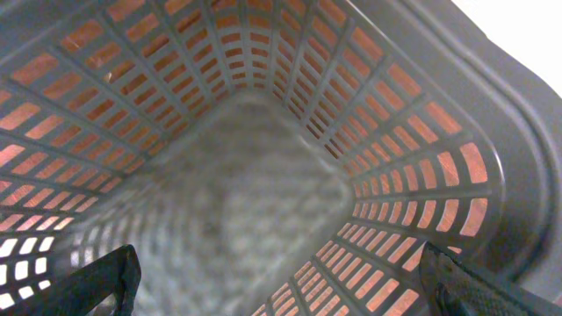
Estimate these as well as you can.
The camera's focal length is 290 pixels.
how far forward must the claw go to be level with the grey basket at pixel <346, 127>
20.7 cm
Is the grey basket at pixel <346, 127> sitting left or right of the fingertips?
right
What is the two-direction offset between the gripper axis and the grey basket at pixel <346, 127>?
6.6 cm right / 2.9 cm down
